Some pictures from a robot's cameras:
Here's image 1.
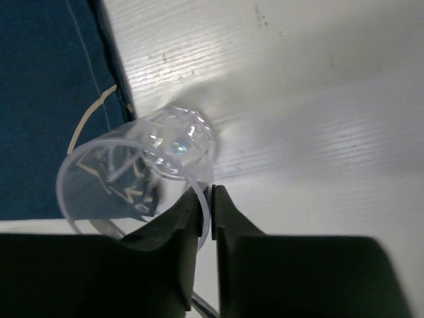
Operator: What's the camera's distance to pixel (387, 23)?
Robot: About 15.1 cm
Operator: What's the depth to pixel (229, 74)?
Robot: About 18.2 cm
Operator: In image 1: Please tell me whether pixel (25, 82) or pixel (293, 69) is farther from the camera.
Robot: Pixel (25, 82)
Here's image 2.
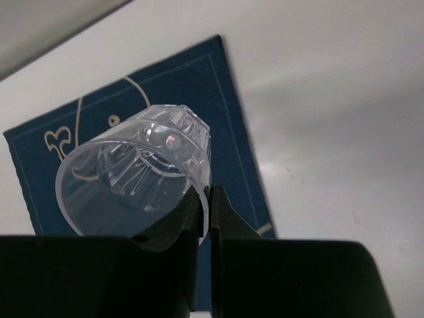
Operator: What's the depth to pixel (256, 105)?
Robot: About 32.5 cm
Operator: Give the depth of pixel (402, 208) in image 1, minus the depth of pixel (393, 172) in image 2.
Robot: -8.0 cm
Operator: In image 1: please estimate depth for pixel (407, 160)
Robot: About 18.5 cm
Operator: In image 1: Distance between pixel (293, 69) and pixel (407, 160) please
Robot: About 10.6 cm
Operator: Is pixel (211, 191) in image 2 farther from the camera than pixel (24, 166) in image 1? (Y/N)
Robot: N
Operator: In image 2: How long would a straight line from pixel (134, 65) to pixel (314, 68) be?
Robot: About 25.1 cm
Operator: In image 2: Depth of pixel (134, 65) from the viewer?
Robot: About 38.1 cm
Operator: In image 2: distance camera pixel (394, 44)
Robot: About 26.8 cm
